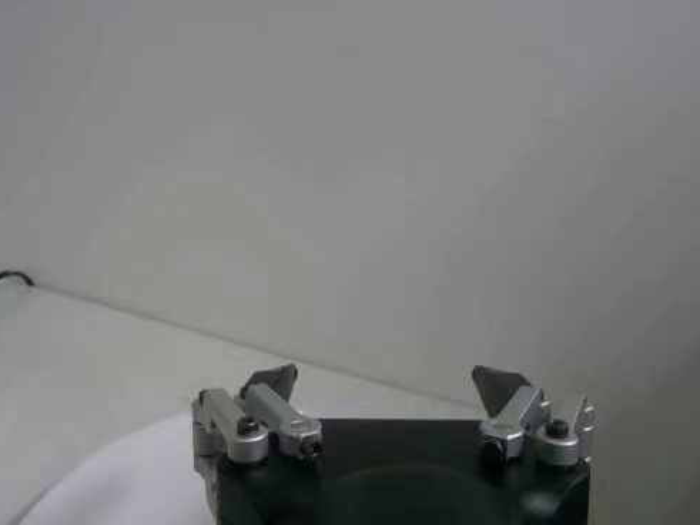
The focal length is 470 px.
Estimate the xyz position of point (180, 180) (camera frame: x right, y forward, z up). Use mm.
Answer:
(-200, 558, 97)

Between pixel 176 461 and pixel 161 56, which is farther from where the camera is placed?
pixel 161 56

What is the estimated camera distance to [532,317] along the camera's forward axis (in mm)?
532

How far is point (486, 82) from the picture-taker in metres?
0.482

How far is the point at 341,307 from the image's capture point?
0.560 meters

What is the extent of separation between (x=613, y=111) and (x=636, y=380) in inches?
12.06

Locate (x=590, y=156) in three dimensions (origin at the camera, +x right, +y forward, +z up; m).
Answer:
(0.255, 0.483, 0.112)

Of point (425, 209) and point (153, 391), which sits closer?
point (153, 391)

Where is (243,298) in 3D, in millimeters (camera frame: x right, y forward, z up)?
(-130, 575, -45)

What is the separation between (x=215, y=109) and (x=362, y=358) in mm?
339

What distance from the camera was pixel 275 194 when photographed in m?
0.543

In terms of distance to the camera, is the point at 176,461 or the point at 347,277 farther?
the point at 347,277

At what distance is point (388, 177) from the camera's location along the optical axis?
519 millimetres

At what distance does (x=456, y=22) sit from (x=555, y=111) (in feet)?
0.451

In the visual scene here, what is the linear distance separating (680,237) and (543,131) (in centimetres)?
18.9

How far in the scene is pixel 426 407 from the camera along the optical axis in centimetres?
54.0

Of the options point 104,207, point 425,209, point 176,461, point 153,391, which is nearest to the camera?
point 176,461

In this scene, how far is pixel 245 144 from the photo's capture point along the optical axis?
53.7 cm

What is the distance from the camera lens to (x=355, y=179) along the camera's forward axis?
1.722 feet

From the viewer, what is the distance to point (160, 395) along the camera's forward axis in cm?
44.7

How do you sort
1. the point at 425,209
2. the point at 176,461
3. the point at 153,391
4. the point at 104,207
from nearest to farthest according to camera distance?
the point at 176,461
the point at 153,391
the point at 425,209
the point at 104,207

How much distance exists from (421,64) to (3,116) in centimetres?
50.5

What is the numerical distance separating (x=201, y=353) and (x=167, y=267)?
0.118 metres
